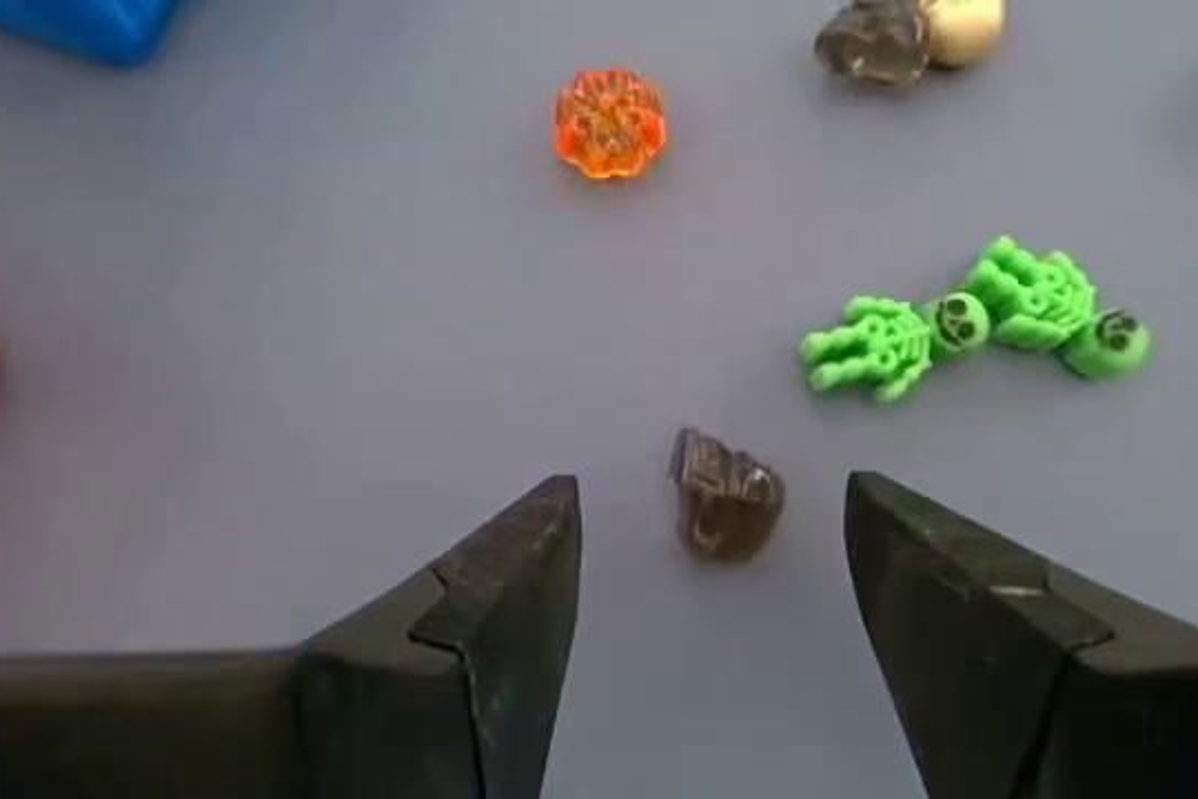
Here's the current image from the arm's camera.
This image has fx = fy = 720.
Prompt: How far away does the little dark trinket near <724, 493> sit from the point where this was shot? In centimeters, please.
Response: ~13 cm

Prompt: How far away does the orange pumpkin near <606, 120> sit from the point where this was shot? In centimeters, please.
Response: ~14 cm

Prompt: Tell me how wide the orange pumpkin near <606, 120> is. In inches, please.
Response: ~1 in

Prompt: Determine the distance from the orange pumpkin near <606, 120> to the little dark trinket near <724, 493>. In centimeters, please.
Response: ~8 cm

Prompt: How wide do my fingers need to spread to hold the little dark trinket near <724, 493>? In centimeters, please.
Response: ~2 cm

